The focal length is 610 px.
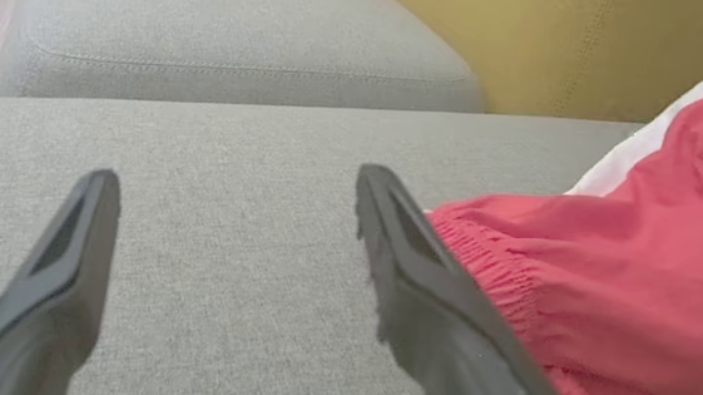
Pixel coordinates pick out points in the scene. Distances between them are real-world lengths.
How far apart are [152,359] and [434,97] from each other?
550 millimetres

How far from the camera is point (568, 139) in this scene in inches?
21.16

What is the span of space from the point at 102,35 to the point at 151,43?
0.051 m

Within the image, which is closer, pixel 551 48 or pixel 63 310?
pixel 63 310

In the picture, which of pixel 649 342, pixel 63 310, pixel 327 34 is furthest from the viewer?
pixel 327 34

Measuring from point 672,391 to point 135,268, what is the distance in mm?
224

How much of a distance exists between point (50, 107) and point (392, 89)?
0.398 meters

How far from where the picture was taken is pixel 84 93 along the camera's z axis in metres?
0.559

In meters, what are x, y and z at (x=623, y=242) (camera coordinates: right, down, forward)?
(0.127, 0.020, 0.322)

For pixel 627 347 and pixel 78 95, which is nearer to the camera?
pixel 627 347

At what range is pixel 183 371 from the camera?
0.240 m

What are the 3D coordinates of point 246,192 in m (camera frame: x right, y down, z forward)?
(-0.060, -0.003, 0.349)

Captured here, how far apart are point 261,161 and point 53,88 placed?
0.972 ft

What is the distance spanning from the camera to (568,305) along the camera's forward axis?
25.4 centimetres

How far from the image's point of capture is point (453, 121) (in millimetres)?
523

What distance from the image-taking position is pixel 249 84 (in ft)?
2.053

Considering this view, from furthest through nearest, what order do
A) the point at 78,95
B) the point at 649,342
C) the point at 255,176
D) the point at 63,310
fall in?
1. the point at 78,95
2. the point at 255,176
3. the point at 649,342
4. the point at 63,310

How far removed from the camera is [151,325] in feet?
0.829

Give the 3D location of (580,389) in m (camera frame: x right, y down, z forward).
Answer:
(0.088, 0.074, 0.269)

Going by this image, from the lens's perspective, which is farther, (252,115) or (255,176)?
(252,115)

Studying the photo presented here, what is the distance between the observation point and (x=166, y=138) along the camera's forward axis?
38.7 cm

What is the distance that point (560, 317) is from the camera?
0.842 feet
